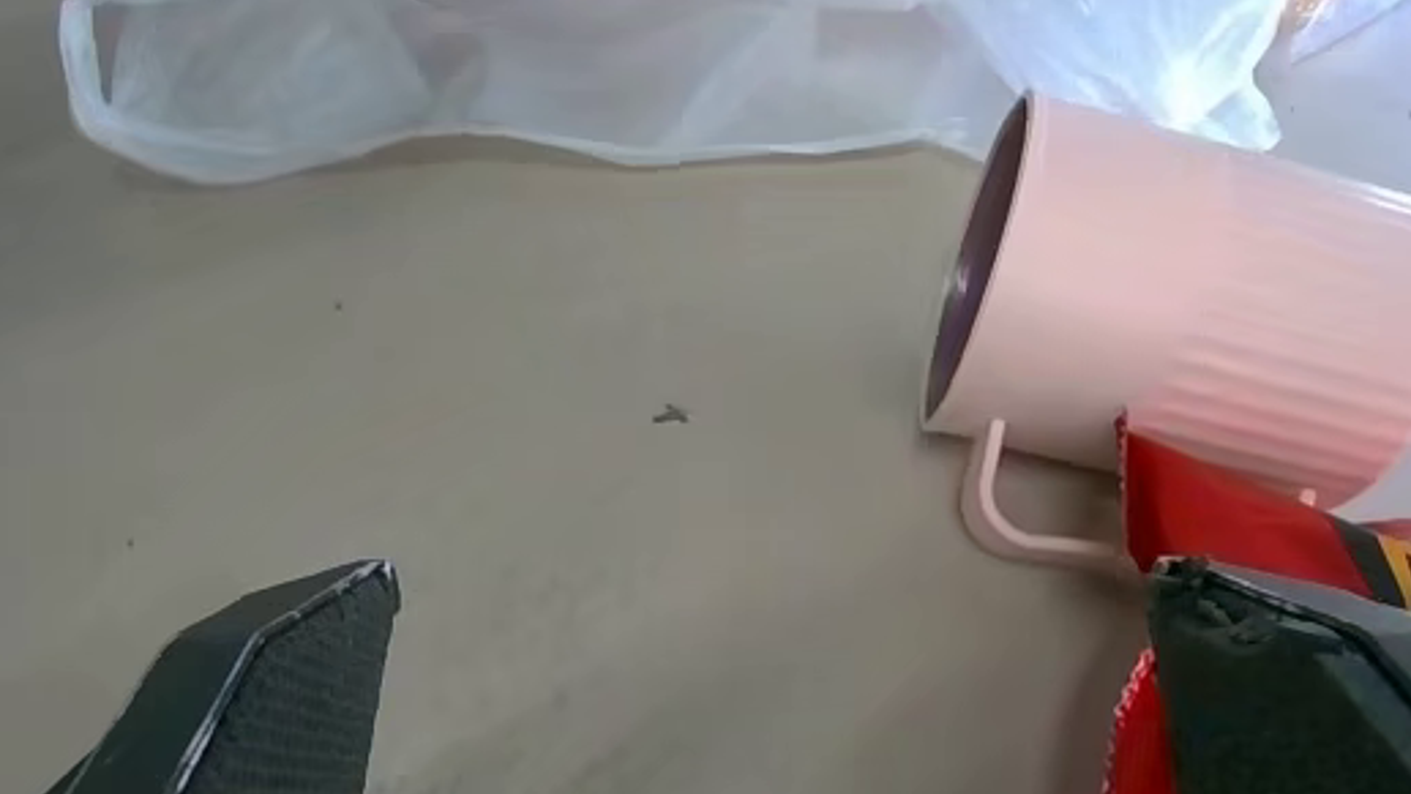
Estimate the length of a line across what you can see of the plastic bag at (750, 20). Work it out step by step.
Physical span ≈ 37.0 cm
Opposite edges: (61, 20), (1275, 20)
Span in pixels = 1275 − 61 = 1214 px
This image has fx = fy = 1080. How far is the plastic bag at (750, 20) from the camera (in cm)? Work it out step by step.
Depth = focal length × physical span / span in pixels = 1080 × 37.0 / 1214 = 32.9 cm
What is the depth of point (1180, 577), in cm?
9.6
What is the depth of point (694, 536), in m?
0.242
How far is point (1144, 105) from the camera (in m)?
0.324
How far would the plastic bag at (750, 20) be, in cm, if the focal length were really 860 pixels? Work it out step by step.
Depth = focal length × physical span / span in pixels = 860 × 37.0 / 1214 = 26.2 cm
